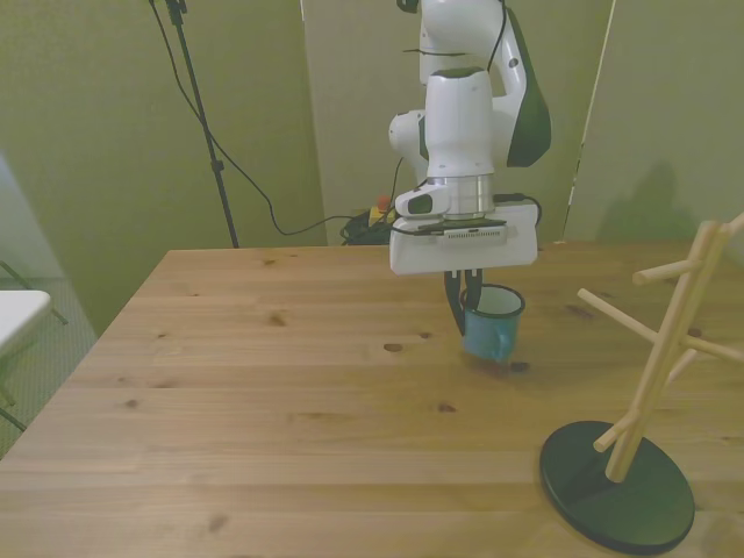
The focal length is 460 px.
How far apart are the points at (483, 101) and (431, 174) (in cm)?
10.3
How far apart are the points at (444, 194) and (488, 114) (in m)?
0.108
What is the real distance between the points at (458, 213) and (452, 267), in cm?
8.0
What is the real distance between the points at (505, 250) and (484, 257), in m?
0.029
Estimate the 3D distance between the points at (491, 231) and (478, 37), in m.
0.313
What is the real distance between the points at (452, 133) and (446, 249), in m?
0.148
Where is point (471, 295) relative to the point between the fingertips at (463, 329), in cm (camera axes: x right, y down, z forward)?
0.6, -4.9, -2.5
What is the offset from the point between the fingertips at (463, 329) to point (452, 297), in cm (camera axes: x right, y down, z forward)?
-1.9, -4.8, -2.5
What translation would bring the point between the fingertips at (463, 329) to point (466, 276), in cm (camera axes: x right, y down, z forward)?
-0.2, -7.7, -3.2
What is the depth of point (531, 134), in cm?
60.7
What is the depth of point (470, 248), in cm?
60.9
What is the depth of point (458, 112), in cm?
54.0
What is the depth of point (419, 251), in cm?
60.8
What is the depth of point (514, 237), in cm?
60.7
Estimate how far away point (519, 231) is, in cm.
60.5
